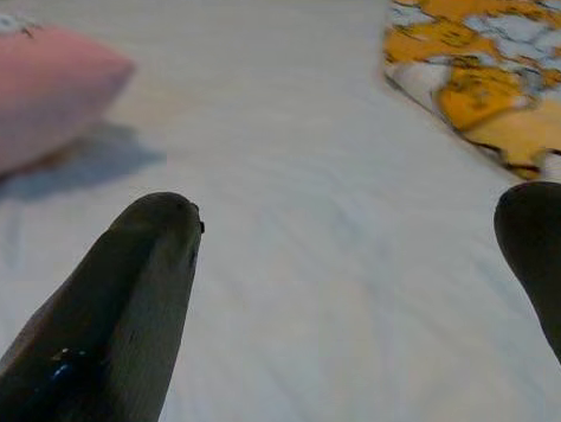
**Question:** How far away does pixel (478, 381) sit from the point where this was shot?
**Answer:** Roughly 28.2 cm.

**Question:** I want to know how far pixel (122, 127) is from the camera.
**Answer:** About 53.1 cm.

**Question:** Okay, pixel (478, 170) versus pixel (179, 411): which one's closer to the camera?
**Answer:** That's pixel (179, 411).

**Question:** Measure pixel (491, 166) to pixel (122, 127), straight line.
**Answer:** ~39.1 cm

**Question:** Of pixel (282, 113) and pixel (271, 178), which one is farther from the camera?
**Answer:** Pixel (282, 113) lies farther out.

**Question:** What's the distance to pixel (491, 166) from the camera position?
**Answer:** It's 47.7 cm away.

